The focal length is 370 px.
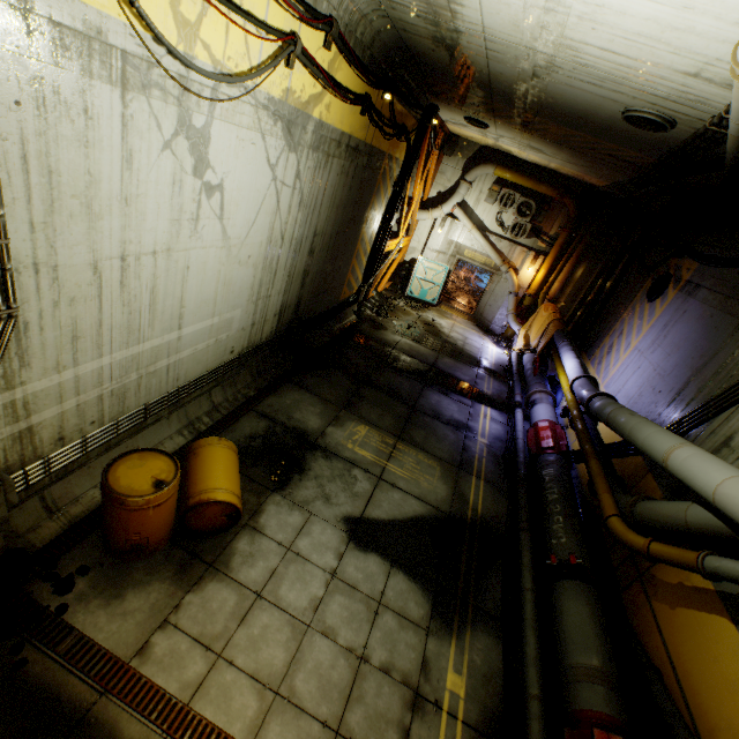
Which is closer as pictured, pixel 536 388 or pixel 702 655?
pixel 702 655

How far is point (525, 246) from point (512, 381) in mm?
7077

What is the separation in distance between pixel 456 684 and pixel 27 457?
582cm

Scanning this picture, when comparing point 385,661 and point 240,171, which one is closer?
point 385,661

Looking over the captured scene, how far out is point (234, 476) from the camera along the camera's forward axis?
17.6 ft

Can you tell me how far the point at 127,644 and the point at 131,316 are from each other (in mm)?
3681

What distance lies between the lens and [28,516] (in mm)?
4465

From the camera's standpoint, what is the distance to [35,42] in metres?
2.70

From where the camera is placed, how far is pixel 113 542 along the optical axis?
174 inches

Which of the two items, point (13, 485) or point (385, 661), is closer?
point (13, 485)

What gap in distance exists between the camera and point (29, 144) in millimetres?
2934

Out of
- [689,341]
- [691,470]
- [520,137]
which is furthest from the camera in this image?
[520,137]

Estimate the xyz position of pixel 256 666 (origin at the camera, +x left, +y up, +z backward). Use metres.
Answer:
(1.27, -3.34, -4.16)

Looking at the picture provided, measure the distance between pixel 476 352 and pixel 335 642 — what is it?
12.2 m

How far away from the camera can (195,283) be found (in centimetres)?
542

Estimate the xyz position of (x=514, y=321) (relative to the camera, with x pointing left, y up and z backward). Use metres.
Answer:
(-6.51, 2.15, -16.61)

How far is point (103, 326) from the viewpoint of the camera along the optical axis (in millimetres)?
4305

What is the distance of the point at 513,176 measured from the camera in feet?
50.8

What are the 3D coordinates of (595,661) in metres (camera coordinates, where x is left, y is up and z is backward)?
(-2.89, -3.73, -4.73)

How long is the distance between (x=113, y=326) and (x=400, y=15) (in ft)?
21.3

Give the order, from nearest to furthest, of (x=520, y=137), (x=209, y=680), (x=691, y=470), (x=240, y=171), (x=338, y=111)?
(x=209, y=680)
(x=691, y=470)
(x=240, y=171)
(x=338, y=111)
(x=520, y=137)

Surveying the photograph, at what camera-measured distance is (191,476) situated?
514 cm

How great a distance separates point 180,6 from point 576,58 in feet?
16.3
